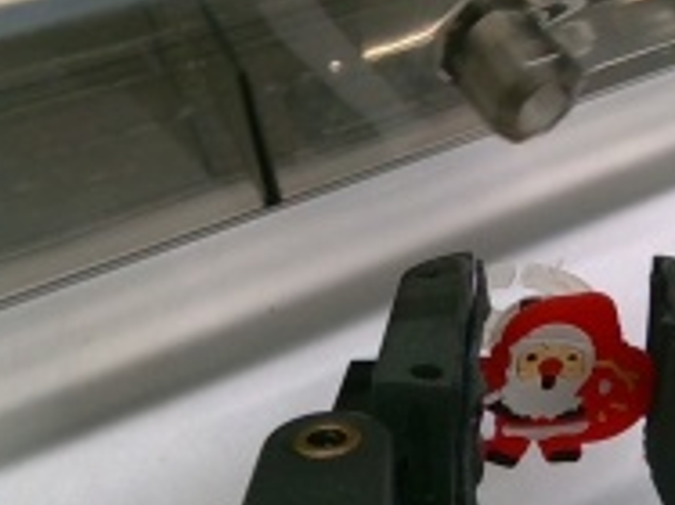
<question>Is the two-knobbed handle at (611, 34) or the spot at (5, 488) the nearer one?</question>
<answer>the two-knobbed handle at (611, 34)</answer>
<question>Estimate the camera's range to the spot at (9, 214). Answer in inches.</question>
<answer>2.8 in</answer>
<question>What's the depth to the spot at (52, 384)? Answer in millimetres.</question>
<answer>155 mm</answer>
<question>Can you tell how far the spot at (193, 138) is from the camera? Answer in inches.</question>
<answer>2.9 in</answer>
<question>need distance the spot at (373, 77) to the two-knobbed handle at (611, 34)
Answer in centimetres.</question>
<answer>2.3 cm</answer>
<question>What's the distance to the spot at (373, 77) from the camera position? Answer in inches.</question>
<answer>3.0 in</answer>
